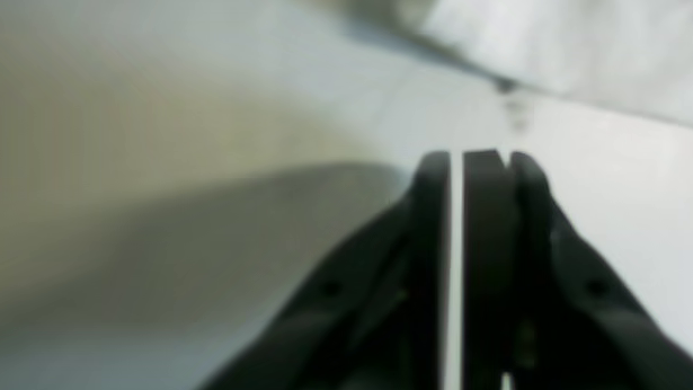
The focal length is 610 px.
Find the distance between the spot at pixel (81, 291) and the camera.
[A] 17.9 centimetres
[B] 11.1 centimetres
B
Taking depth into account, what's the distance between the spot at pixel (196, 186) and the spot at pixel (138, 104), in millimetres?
16 millimetres
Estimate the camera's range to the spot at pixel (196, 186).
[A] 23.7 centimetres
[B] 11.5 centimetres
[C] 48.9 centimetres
B
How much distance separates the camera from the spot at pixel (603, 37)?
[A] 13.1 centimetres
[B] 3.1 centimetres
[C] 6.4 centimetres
A
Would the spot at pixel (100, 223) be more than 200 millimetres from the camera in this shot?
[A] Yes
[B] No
B
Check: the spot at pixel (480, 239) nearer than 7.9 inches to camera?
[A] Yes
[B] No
A
